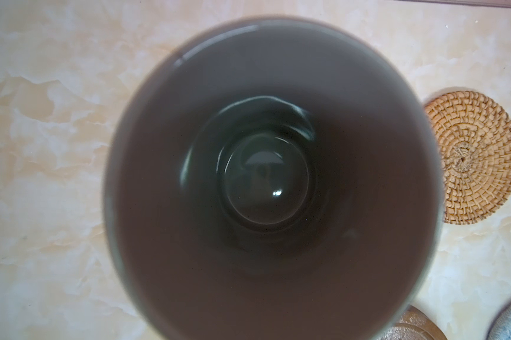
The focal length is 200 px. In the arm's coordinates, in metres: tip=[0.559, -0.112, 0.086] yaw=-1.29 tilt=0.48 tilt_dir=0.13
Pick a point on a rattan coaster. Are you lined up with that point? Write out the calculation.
Rattan coaster: pixel (473, 126)
Where the gripper would land: (270, 239)
Gap right in the picture ≈ 0.176 m
Gap up in the picture ≈ 0.090 m
Picture right, in the arm's axes = (cos(yaw), sin(yaw)) = (cos(-1.29), sin(-1.29)) = (0.277, -0.961)
Picture up, in the arm's axes = (-sin(yaw), cos(yaw)) = (0.961, 0.277)
Move = gap right × picture right + gap up × picture up = 0.176 × (0.277, -0.961) + 0.090 × (0.961, 0.277) = (0.135, -0.144) m
New position = tip + move = (0.559, -0.112) + (0.135, -0.144) = (0.694, -0.256) m
Distance to move = √(0.135² + (-0.144)²) = 0.197 m
Lined up (within 0.02 m)? 0.197 ≥ 0.02, so no
